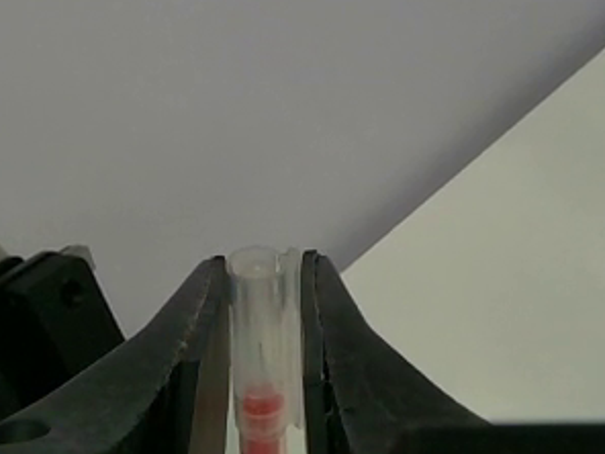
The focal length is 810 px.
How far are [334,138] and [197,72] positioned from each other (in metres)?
0.129

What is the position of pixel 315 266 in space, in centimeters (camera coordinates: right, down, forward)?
(0.2, 0.7, 13.7)

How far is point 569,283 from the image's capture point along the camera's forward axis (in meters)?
0.540

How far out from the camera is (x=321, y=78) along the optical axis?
0.637 m

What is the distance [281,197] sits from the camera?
26.99 inches

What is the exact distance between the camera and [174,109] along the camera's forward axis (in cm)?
62.2

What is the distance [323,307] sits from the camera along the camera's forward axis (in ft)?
0.377

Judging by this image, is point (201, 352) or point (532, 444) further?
point (201, 352)

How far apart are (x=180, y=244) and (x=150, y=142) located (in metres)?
0.100

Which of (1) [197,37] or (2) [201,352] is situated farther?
(1) [197,37]

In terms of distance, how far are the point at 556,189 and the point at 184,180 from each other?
0.290 meters

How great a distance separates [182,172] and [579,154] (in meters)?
0.309

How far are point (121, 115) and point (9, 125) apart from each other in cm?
8.3

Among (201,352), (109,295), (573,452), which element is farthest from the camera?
(109,295)

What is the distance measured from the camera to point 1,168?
24.11 inches

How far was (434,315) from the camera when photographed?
0.598m

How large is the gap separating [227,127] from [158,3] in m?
0.115

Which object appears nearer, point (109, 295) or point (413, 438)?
point (413, 438)

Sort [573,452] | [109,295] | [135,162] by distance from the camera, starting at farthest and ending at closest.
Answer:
[109,295] → [135,162] → [573,452]

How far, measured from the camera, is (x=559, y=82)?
2.261 ft

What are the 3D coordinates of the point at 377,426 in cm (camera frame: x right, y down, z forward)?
(0.7, 1.8, 7.5)

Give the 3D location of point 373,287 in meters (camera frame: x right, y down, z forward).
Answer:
(0.057, 0.048, 0.660)

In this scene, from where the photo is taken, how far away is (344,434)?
0.073 metres
